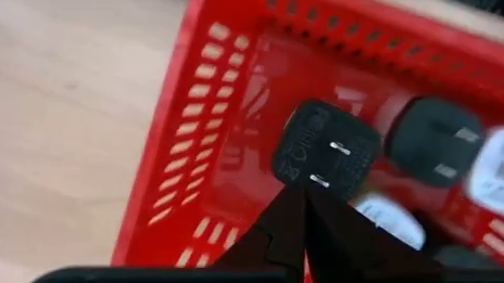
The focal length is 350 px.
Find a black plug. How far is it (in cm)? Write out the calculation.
Position in the image: (326, 149)
Edge pixels: (283, 132), (367, 173)
Span in pixels = sqrt((367 - 283)**2 + (173 - 132)**2) = 93 px
Actual span ~ 3.5 cm
Depth = focal length * actual span / span in pixels = 350 * 3.5 / 93 = 13.2 cm
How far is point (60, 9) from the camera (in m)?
0.160
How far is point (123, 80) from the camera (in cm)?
16.3
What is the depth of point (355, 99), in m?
0.154
